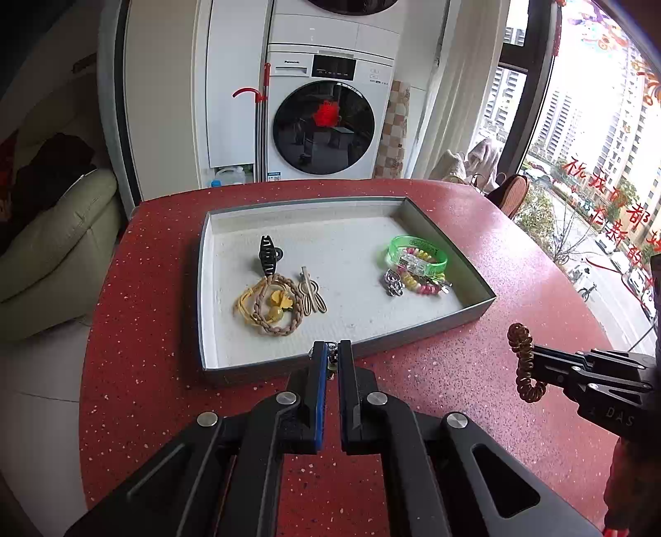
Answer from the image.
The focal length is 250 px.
Find the depth of the spot at pixel (227, 304).
a. 14cm
b. 41cm
c. 71cm
d. 24cm
-> d. 24cm
How long would a straight line from the spot at pixel (540, 234) to the spot at pixel (377, 325) be?
a. 492cm
b. 228cm
-> a. 492cm
Determine whether the spot at pixel (383, 124) is positioned farther from the camera than the spot at pixel (176, 214).
a. Yes
b. No
-> a. Yes
Nearer to camera: the spot at pixel (515, 397), or the spot at pixel (540, 234)?
a. the spot at pixel (515, 397)
b. the spot at pixel (540, 234)
-> a. the spot at pixel (515, 397)
Between the spot at pixel (383, 124) and the spot at pixel (515, 397), what's the distance?
a. 67cm
b. 137cm
-> b. 137cm
how far is the spot at pixel (176, 214) from the spot at pixel (227, 304) in real life
a. 45cm
b. 22cm
-> b. 22cm
how far away is the spot at pixel (377, 325) from the camera in this shot
a. 6cm
b. 47cm
c. 24cm
d. 12cm
-> c. 24cm
